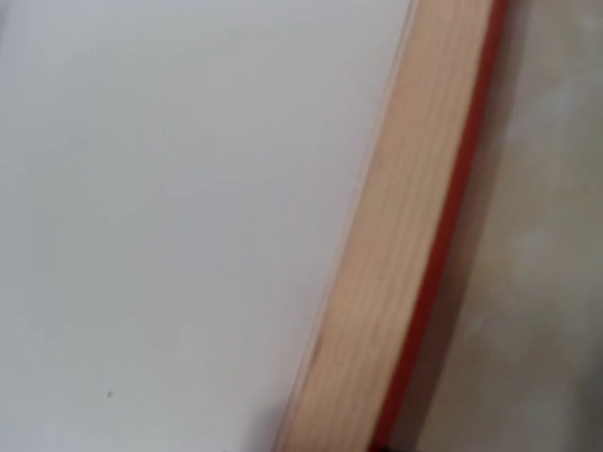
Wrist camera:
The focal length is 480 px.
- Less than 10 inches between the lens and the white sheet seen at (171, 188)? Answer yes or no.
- Yes.
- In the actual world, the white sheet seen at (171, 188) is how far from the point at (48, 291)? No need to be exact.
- 2 inches.
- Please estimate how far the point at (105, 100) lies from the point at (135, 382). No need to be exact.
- 4 inches.
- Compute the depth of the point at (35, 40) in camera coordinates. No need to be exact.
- 8 inches.
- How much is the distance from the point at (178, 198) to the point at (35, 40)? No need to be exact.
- 5 inches.
